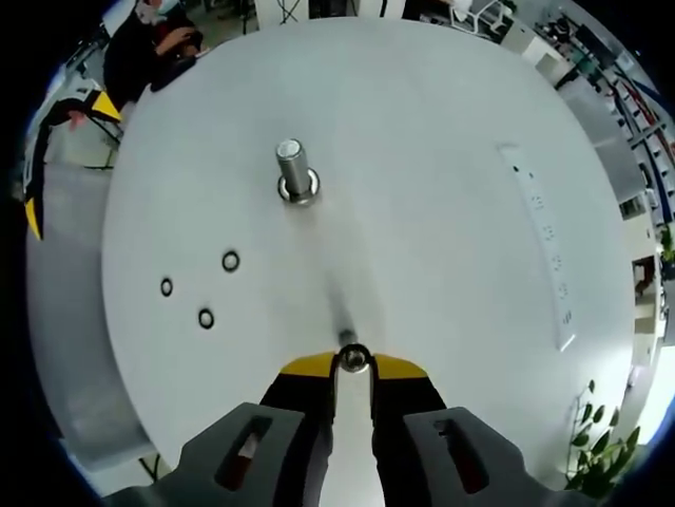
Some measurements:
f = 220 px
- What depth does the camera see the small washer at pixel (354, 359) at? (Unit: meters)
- approximately 0.114 meters
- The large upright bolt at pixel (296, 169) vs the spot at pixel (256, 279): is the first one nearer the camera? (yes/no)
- yes
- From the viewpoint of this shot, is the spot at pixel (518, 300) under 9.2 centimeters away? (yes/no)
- no
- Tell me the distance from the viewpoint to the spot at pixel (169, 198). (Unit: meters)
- approximately 0.186 meters
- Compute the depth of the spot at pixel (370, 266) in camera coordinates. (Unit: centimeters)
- approximately 18.3 centimeters
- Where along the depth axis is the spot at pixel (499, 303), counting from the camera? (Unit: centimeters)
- approximately 18.3 centimeters
